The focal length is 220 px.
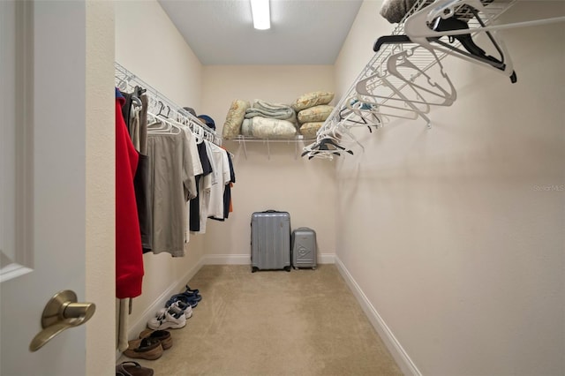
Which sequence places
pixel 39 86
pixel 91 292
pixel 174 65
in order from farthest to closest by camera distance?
pixel 174 65 > pixel 91 292 > pixel 39 86

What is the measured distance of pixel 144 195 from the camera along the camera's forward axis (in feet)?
3.68

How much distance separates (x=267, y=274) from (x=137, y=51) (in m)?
2.51

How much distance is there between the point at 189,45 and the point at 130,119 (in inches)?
83.1

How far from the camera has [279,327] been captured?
5.61 feet

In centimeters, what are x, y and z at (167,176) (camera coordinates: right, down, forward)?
(-73, -7, 140)

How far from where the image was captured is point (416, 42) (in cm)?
53

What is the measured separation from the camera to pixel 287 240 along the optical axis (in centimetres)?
282

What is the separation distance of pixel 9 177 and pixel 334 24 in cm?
273

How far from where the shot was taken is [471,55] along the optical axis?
564 mm

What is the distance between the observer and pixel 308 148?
223cm

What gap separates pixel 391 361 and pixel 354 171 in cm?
153

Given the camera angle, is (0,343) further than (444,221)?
No

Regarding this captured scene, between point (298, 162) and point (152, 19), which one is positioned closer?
point (152, 19)

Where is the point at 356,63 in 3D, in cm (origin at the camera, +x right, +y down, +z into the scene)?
(72, -122, 215)

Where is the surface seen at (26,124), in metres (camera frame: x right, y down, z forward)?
(-0.43, -0.11, 0.37)

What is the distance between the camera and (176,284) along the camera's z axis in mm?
2230

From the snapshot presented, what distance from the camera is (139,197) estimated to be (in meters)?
1.13

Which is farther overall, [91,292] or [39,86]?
[91,292]

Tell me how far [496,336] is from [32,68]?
1.42 m

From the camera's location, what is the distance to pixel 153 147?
4.58 feet

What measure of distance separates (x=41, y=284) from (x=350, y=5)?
8.83 feet

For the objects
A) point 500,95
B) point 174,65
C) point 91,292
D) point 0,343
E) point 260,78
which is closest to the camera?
point 0,343
